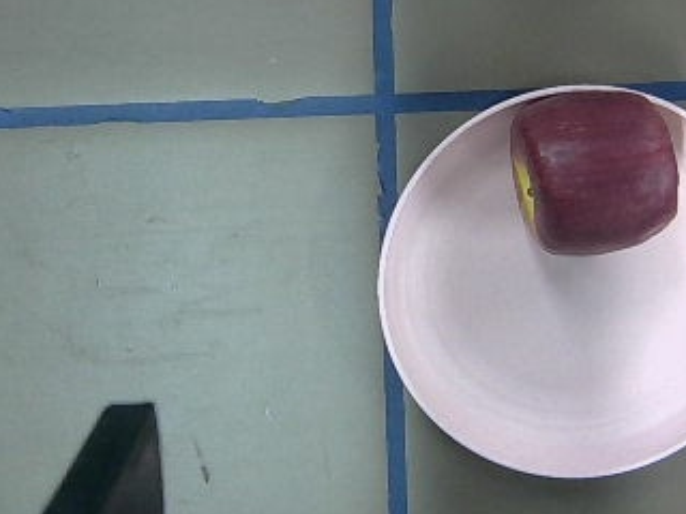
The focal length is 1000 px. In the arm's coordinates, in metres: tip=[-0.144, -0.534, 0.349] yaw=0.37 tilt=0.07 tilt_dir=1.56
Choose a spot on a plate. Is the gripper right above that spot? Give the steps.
Plate: at (556, 365)
Spot straight below the gripper: (405, 166)
Error right in the image ≈ 0.077 m
Error up in the image ≈ -0.106 m
Image right, in the arm's axes = (cos(yaw), sin(yaw)) = (cos(0.37), sin(0.37)) = (0.932, 0.362)
Image up, in the arm's axes = (-sin(yaw), cos(yaw)) = (-0.362, 0.932)
Move = error right · image right + error up · image up = 0.077 · (0.932, 0.362) + (-0.106) · (-0.362, 0.932) = (0.110, -0.071) m
New position = tip + move = (-0.144, -0.534) + (0.110, -0.071) = (-0.034, -0.605) m
Distance to move = √(0.110² + (-0.071)²) = 0.131 m
Lined up (within 0.02 m)? 0.131 ≥ 0.02, so no
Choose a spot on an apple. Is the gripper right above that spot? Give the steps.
Apple: at (594, 165)
Spot straight below the gripper: (405, 166)
Error right in the image ≈ 0.079 m
Error up in the image ≈ 0.008 m
Image right, in the arm's axes = (cos(yaw), sin(yaw)) = (cos(0.37), sin(0.37)) = (0.932, 0.362)
Image up, in the arm's axes = (-sin(yaw), cos(yaw)) = (-0.362, 0.932)
Move = error right · image right + error up · image up = 0.079 · (0.932, 0.362) + 0.008 · (-0.362, 0.932) = (0.071, 0.036) m
New position = tip + move = (-0.144, -0.534) + (0.071, 0.036) = (-0.073, -0.498) m
Distance to move = √(0.071² + 0.036²) = 0.080 m
Lined up (within 0.02 m)? 0.080 ≥ 0.02, so no
